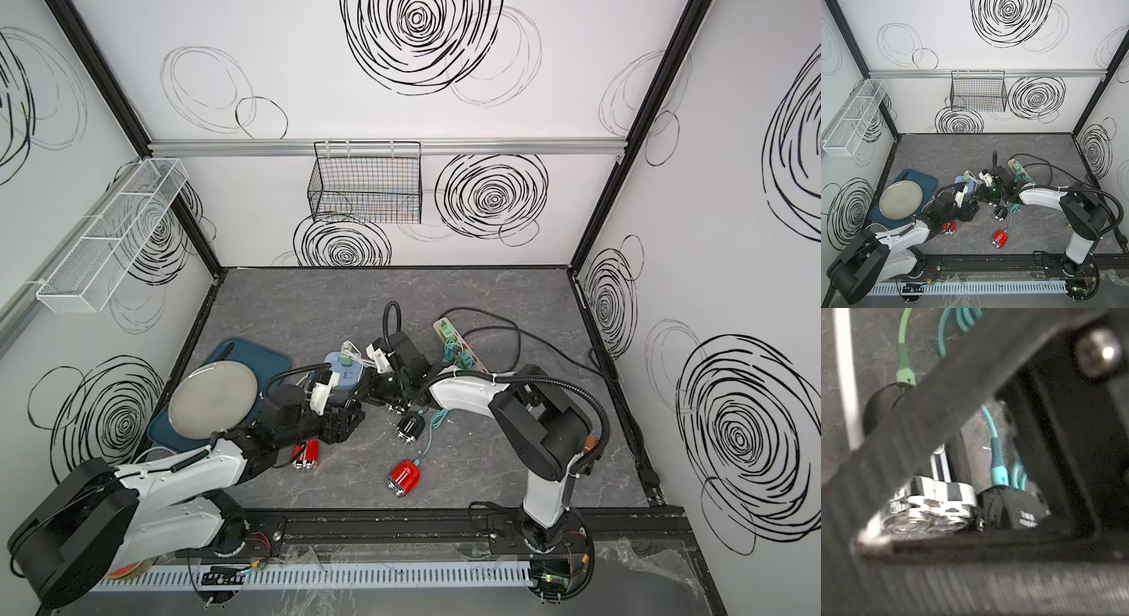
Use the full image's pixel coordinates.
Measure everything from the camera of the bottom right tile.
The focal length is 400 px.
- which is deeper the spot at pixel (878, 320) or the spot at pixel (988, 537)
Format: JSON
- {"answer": "spot at pixel (878, 320)"}
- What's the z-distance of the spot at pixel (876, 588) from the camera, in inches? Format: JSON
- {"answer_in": 2.7}
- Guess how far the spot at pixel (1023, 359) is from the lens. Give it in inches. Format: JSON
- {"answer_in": 2.6}
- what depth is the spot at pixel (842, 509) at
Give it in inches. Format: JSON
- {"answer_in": 2.6}
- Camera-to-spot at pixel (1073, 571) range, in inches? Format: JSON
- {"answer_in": 2.8}
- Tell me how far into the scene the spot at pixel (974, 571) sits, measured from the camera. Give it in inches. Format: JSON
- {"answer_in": 2.8}
